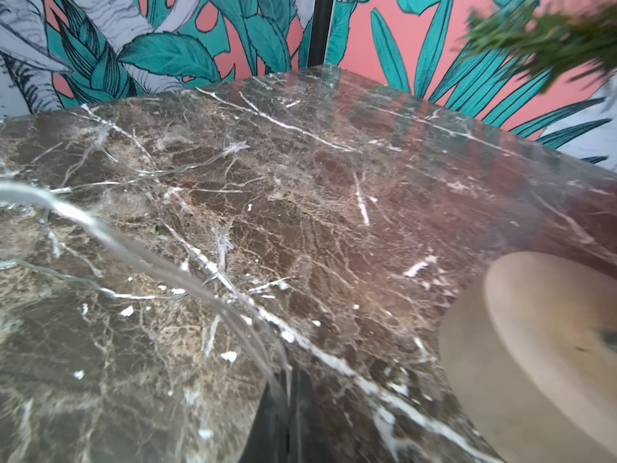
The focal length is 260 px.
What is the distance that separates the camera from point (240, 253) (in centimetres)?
19.4

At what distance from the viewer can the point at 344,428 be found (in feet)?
0.426

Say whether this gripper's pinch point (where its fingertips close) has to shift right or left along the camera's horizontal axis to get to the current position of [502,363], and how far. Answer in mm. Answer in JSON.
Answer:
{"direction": "right", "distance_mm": 96}

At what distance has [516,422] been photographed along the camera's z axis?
12.4 centimetres

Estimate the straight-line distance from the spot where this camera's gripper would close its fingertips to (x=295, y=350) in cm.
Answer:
6.0

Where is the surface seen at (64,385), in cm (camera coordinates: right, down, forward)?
(-12.3, 7.2, 11.7)

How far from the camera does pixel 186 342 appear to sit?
0.468 ft

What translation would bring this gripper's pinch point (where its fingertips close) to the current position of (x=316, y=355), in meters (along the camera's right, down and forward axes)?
(0.012, 0.015, 0.058)

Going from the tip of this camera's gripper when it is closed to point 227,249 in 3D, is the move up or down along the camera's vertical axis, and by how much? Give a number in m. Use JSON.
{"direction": "up", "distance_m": 0.040}

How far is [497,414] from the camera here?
0.131 metres

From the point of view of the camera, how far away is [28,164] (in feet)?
0.733

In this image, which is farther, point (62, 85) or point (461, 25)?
point (461, 25)

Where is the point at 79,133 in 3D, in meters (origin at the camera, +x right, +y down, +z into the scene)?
(-0.259, -0.103, 0.271)

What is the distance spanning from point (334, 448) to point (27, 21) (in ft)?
1.670

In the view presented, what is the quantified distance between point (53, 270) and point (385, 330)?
0.222 meters

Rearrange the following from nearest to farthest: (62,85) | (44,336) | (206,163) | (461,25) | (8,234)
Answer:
(44,336) → (8,234) → (206,163) → (62,85) → (461,25)

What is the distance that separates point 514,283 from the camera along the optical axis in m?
0.151

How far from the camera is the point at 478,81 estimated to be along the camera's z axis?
0.488m

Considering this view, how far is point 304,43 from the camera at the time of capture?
2.057 ft

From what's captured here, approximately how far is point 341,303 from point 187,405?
0.107 m

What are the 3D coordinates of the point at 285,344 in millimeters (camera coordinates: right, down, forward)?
(-14, 63, 153)

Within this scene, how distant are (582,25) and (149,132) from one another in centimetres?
35.1

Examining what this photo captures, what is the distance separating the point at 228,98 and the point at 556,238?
434 millimetres

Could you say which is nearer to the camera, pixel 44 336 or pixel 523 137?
pixel 44 336

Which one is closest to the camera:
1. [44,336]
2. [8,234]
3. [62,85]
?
[44,336]

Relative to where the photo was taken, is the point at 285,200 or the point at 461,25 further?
the point at 461,25

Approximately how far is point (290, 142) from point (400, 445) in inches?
11.50
